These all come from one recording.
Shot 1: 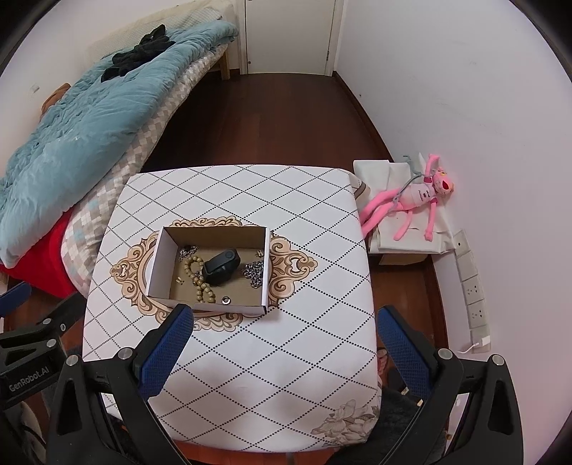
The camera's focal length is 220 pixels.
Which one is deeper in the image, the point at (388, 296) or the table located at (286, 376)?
the point at (388, 296)
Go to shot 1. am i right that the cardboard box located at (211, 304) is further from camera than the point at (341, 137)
no
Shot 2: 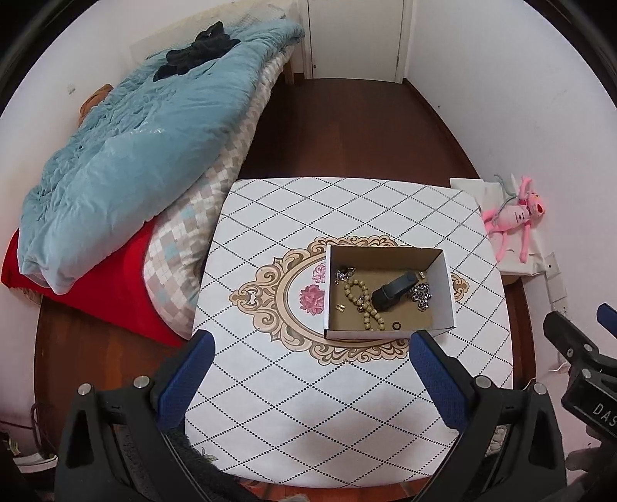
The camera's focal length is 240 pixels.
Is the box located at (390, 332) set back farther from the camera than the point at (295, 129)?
no
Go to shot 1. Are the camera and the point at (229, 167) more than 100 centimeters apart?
no
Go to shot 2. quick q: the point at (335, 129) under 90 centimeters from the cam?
no
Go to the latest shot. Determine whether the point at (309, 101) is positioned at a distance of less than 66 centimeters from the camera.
no
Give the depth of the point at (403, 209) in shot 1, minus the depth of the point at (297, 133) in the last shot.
-51.4 centimeters
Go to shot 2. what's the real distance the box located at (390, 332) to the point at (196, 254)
37.7 centimeters
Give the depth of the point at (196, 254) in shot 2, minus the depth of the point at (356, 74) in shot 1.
-85.0 centimeters
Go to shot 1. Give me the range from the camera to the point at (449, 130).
57.1 centimeters
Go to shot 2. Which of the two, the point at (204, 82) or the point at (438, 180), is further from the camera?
the point at (438, 180)
